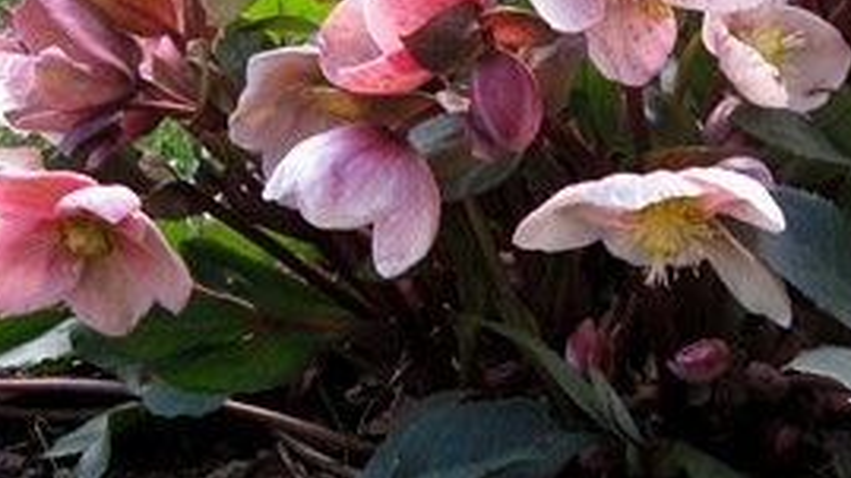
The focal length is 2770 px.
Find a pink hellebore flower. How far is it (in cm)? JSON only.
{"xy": [669, 229], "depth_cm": 81.8}
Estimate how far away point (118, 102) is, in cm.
85.2
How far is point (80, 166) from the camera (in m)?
0.85
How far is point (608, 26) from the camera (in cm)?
81.6
